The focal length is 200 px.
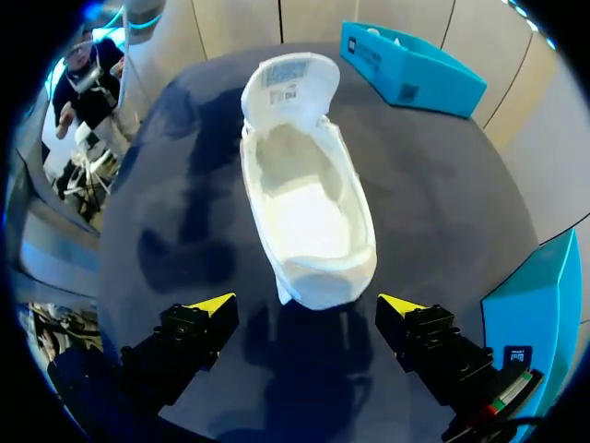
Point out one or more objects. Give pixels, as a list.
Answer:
- white fabric shoe (309,212)

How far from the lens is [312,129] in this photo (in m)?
0.178

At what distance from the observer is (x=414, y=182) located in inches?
10.03

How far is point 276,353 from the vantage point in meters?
0.174

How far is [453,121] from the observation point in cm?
33.5

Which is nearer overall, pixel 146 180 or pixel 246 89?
pixel 246 89

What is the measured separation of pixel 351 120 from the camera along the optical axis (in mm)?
304

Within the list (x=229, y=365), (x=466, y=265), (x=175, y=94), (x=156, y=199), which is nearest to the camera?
(x=229, y=365)

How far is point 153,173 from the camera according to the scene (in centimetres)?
26.7

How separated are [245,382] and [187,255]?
171 millimetres

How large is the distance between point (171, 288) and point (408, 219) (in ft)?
1.056

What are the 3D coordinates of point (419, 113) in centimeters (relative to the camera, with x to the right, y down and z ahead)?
(25.1, -25.4, 33.0)

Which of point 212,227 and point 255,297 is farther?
point 212,227

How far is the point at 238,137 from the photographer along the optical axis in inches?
11.33

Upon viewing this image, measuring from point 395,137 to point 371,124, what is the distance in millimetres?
49

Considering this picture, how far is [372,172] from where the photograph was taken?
0.850 feet

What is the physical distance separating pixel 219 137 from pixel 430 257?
1.236 ft

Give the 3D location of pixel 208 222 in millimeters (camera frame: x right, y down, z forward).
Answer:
(-129, -5, 229)
